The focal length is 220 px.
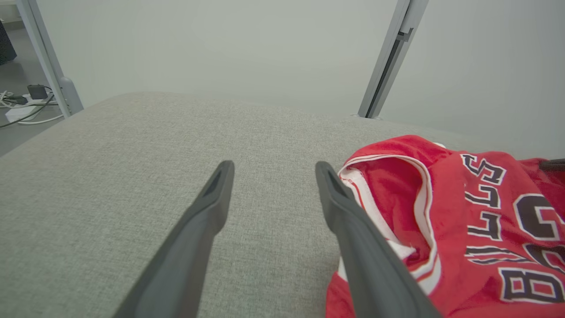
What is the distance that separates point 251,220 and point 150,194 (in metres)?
0.097

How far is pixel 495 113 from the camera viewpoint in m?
0.652

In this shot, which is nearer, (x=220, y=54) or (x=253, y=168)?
(x=253, y=168)

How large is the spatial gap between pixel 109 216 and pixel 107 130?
0.523 feet

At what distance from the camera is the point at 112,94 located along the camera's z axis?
73.1 centimetres

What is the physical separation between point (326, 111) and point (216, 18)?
0.408 m

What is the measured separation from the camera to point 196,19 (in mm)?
574

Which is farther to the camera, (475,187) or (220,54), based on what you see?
(220,54)

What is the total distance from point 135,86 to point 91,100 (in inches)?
8.19

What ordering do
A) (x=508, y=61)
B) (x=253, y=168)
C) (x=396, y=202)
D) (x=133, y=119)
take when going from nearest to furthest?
(x=396, y=202) → (x=253, y=168) → (x=133, y=119) → (x=508, y=61)

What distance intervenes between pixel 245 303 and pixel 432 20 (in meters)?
0.715

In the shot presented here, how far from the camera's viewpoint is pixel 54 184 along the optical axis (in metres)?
0.197

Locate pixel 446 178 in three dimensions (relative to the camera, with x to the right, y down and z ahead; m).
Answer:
(0.141, 0.021, 0.182)

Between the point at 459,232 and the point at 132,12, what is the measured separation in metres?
0.815

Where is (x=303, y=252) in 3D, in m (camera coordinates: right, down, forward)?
(0.017, 0.077, 0.167)

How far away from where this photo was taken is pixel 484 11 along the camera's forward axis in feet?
1.658

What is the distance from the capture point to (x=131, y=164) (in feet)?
0.744

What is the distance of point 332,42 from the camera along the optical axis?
1.906 feet

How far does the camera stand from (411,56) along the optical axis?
0.589 meters

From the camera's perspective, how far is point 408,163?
18.5cm

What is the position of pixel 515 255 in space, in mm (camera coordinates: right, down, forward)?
(194, 85, 168)

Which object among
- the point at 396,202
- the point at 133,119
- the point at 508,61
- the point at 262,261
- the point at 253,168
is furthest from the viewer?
the point at 508,61

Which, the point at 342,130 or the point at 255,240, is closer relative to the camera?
the point at 255,240
